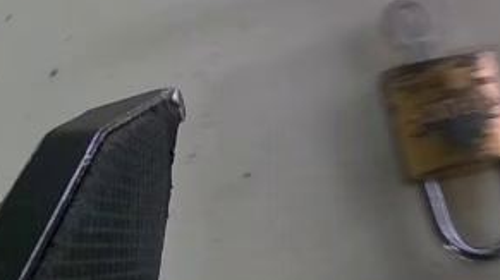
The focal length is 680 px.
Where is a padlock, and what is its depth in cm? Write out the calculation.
Pixel: (451, 109)
Edges: (417, 2), (495, 258)
Size in the image = sqrt((495 - 417)**2 + (258 - 2)**2) = 268 px
Physical size ~ 4.8 cm
Depth = focal length * physical size / size in the image = 680 * 4.8 / 268 = 12.2 cm
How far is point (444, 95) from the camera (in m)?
0.117
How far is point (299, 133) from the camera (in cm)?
11.8
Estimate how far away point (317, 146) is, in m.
0.117
